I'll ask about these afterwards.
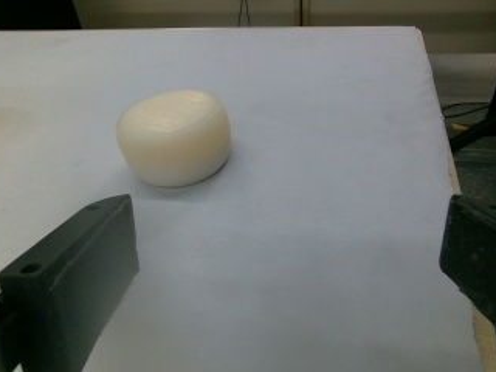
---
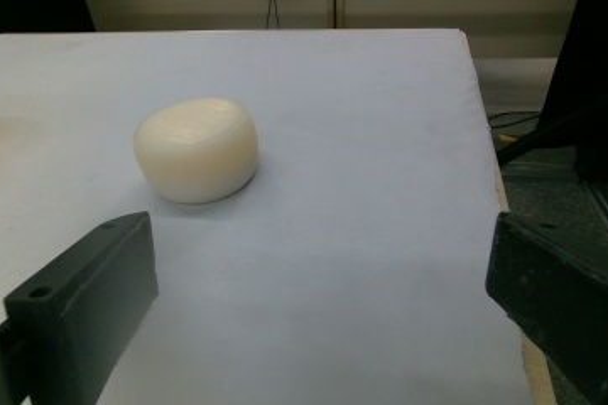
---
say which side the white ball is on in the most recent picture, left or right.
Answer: left
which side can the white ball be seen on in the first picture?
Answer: left
